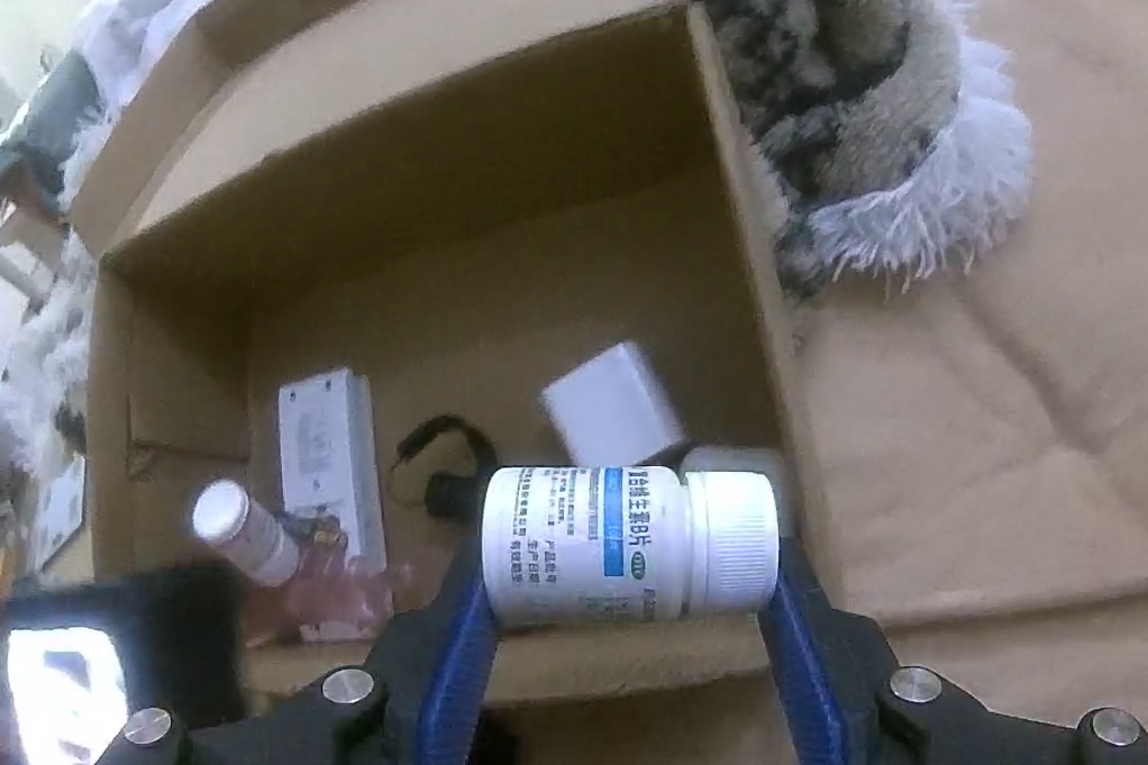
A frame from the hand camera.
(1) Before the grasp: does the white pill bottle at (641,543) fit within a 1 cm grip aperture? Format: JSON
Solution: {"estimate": false}
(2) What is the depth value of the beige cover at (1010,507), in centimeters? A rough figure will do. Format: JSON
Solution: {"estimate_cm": 22}
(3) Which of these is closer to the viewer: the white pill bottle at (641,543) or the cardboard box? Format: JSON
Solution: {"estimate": "white pill bottle"}
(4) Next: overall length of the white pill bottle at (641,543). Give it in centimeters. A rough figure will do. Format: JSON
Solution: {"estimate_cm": 4}
